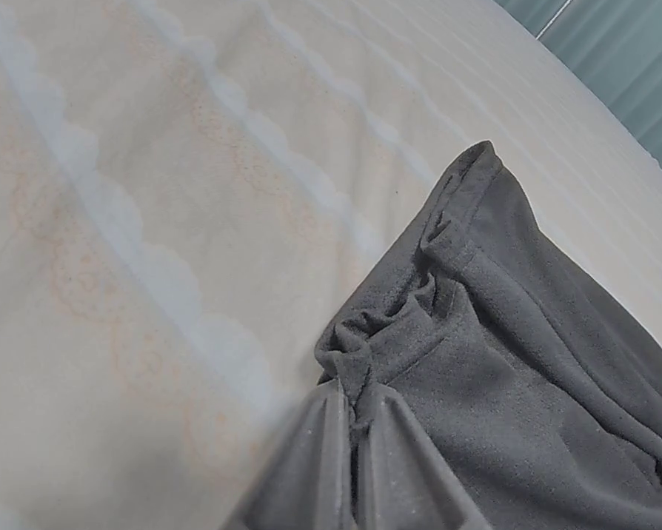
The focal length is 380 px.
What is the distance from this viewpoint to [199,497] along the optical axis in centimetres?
8.9

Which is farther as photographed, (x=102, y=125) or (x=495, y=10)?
(x=495, y=10)

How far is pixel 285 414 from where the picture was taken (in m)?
0.110

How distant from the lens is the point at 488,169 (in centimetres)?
20.2

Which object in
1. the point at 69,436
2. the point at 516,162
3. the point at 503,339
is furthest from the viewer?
the point at 516,162

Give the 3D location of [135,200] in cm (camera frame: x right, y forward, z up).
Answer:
(-6.4, 11.8, 1.9)

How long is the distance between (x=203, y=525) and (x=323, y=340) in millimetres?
64

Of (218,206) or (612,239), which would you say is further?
(612,239)

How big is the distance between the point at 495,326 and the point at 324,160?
0.359ft

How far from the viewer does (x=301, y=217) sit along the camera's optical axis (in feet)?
0.490

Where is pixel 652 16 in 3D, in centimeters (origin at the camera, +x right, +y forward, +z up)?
(118.9, 93.3, 86.7)

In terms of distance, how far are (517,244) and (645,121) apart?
1.573 metres

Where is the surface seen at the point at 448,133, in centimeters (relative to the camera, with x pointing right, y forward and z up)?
(8.3, 25.2, 9.2)

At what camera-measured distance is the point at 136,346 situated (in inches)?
3.92

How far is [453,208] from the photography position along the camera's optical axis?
184 mm

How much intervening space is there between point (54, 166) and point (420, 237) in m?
0.142

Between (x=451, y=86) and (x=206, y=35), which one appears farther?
(x=451, y=86)

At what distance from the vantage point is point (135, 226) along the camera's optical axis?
0.114 meters

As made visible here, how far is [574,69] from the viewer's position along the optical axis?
3.978 feet

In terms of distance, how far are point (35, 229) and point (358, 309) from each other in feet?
0.349

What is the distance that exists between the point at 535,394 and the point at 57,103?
0.227 meters

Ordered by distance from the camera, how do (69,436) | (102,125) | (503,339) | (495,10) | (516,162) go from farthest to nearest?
(495,10), (516,162), (503,339), (102,125), (69,436)

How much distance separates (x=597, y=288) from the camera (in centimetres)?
21.3
